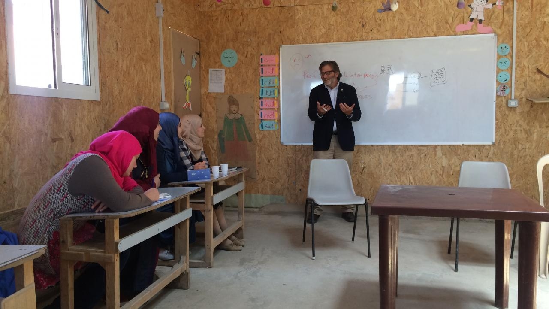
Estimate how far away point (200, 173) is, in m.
2.832
